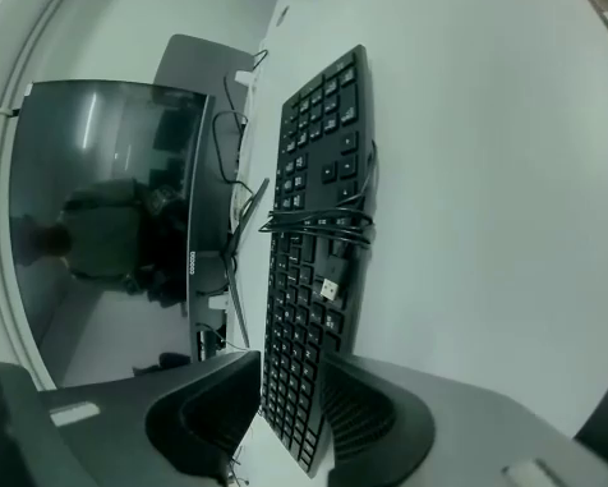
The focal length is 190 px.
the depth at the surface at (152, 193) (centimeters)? 26.6 cm
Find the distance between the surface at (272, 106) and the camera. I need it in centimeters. 33.5 cm
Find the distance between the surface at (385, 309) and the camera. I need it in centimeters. 13.3 cm
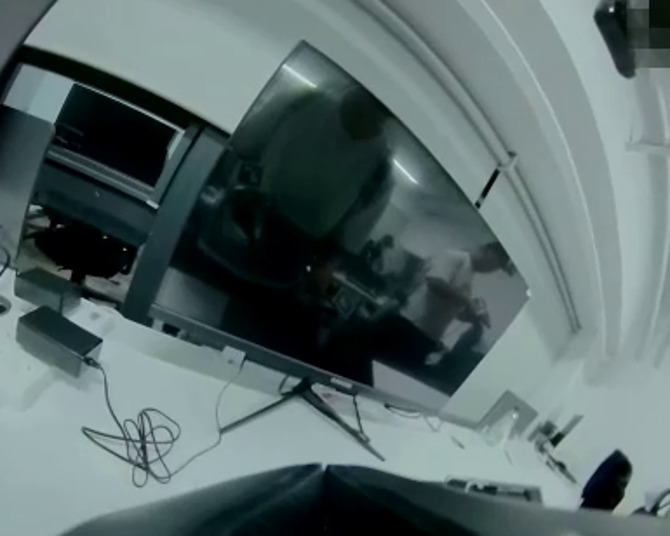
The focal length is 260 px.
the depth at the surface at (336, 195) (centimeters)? 32.6 cm
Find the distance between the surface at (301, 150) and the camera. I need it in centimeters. 29.8 cm
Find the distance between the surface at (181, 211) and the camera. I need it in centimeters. 66.2 cm
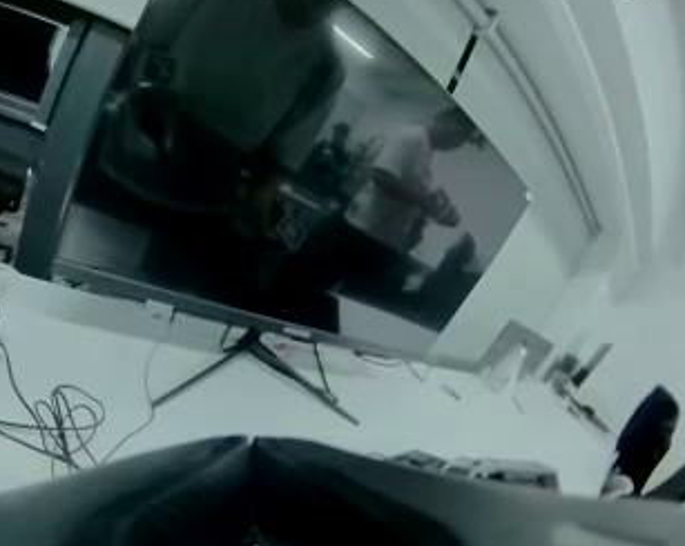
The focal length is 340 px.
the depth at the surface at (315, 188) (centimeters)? 36.0 cm
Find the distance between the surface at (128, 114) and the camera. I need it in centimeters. 22.7 cm
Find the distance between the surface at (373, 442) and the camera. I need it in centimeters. 51.6 cm
